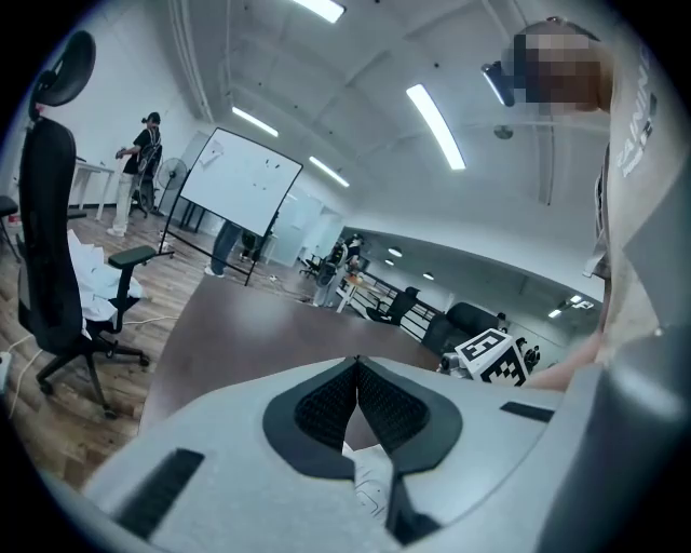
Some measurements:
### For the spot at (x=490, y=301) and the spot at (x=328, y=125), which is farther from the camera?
spot at (x=490, y=301)

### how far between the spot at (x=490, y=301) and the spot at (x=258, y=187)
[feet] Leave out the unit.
22

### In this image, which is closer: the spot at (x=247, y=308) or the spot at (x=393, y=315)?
spot at (x=247, y=308)

